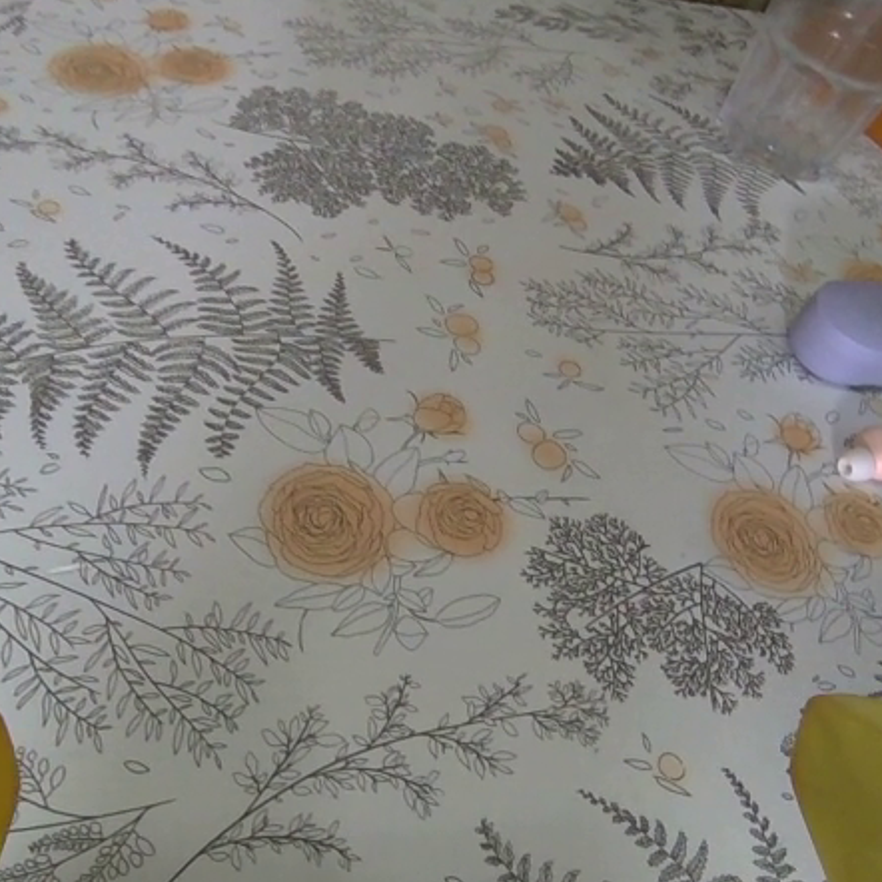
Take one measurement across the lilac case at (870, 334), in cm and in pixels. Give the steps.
True size: about 4.3 cm
Opposite edges: (868, 385), (873, 281)
Size in pixels = sqrt((873 - 868)^2 + (385 - 281)^2) = 104 px
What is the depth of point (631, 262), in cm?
33.2
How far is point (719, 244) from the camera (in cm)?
35.3
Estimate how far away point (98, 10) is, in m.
0.36
